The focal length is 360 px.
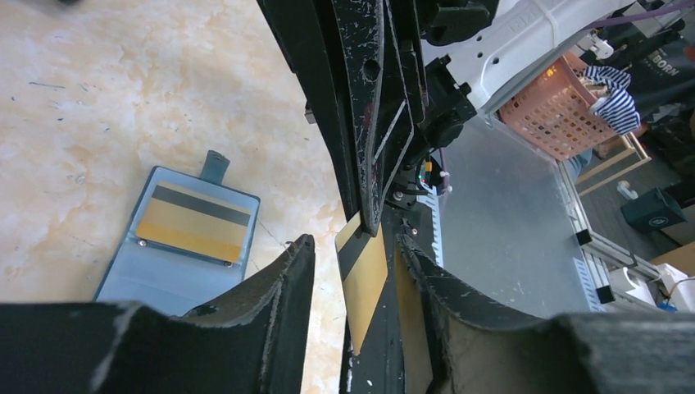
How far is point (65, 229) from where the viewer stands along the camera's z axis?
0.27 meters

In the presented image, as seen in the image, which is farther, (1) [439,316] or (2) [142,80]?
(2) [142,80]

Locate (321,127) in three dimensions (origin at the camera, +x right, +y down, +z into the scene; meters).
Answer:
(-0.016, -0.034, 0.175)

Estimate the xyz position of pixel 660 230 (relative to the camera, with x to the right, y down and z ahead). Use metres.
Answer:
(3.331, 0.359, 3.786)

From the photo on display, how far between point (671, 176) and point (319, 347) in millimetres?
5961

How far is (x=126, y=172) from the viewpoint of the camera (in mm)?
315

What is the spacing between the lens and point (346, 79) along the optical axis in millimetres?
167

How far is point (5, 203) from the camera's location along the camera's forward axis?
0.26 metres

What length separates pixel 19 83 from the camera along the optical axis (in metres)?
0.30

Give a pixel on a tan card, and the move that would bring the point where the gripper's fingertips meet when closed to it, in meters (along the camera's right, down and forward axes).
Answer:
[365,283], offset (0.006, 0.023, 0.024)

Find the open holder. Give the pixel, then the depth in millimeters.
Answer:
(132, 283), 258 millimeters

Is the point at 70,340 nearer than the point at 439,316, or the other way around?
the point at 70,340

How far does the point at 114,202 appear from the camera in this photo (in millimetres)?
297

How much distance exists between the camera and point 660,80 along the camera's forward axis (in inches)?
40.83

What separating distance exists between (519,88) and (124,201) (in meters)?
0.76

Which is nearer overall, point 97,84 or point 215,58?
point 97,84

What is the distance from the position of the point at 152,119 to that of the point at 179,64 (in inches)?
3.72

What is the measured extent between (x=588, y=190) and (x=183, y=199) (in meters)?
3.65

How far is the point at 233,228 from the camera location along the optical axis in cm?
32.9
